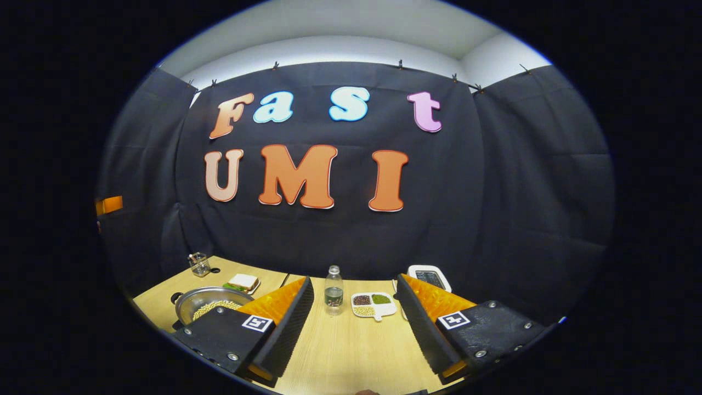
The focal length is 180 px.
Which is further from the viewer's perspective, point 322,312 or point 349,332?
point 322,312

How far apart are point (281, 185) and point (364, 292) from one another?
64.3cm

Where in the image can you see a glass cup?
(201, 265)

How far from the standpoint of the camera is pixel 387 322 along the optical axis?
442 mm

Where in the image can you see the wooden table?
(345, 340)

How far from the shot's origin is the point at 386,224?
2.623ft

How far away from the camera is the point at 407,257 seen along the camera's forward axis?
816mm

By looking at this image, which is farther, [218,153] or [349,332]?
[218,153]

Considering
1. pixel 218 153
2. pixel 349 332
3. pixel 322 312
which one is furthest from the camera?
pixel 218 153

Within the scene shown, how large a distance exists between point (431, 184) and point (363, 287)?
62.8 centimetres

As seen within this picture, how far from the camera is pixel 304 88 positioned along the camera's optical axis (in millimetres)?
722

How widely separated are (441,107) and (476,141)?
11.76 inches

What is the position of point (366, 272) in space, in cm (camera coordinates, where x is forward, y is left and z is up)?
(81.6, -7.1, -40.6)

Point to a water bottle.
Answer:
(333, 287)

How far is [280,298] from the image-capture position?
0.095 meters

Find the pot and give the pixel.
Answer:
(209, 303)

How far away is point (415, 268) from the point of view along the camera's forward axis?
0.555m

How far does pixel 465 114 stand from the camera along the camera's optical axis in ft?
2.526

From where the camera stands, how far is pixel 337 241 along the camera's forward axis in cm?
80.2

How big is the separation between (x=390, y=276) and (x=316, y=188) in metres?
0.626

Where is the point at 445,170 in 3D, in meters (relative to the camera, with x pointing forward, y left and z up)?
(0.788, -0.474, 0.177)
